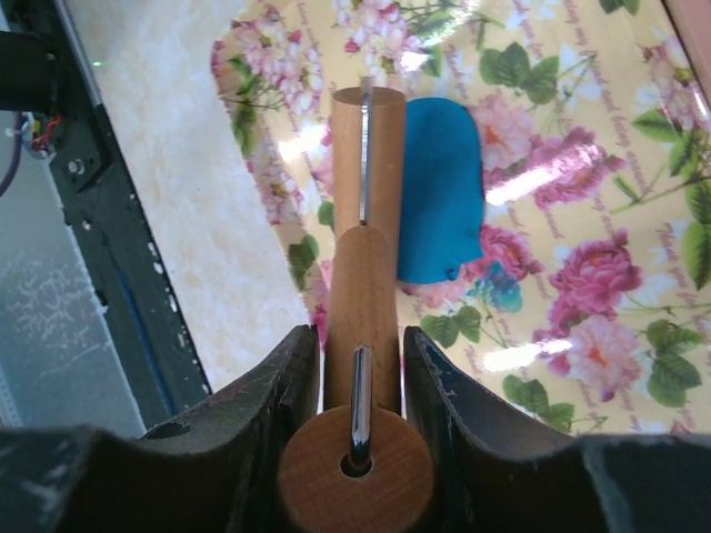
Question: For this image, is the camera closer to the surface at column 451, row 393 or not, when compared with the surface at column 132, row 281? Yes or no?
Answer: Yes.

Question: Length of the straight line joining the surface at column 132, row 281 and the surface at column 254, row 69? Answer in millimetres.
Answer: 238 millimeters.

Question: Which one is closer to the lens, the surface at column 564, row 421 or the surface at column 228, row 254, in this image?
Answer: The surface at column 564, row 421.

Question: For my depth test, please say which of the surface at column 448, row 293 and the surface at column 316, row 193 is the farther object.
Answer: The surface at column 316, row 193.

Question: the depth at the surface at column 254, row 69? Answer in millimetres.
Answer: 294 millimeters.

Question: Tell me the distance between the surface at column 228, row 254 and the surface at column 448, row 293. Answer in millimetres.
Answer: 177 millimeters.

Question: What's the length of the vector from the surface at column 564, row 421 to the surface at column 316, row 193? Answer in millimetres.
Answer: 179 millimeters.

